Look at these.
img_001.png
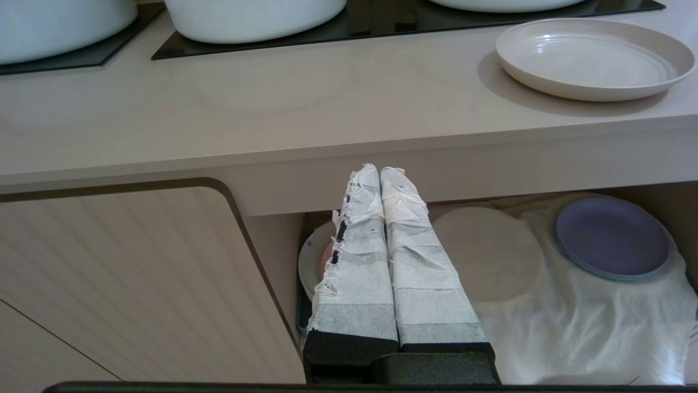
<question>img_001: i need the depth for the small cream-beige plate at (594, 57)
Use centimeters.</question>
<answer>44.9 centimeters</answer>
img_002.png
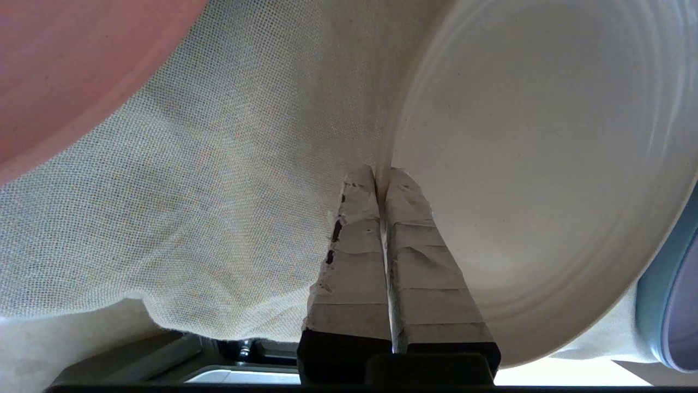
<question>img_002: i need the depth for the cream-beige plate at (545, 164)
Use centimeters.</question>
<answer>18.5 centimeters</answer>
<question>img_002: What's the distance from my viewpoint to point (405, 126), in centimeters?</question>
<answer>14.5 centimeters</answer>
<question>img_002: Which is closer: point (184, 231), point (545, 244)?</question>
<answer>point (184, 231)</answer>
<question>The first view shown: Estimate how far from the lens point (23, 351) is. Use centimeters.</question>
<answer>66.7 centimeters</answer>
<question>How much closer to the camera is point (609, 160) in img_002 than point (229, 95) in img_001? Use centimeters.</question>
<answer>25.6 centimeters</answer>
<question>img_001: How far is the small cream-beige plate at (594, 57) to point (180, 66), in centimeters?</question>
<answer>57.7 centimeters</answer>
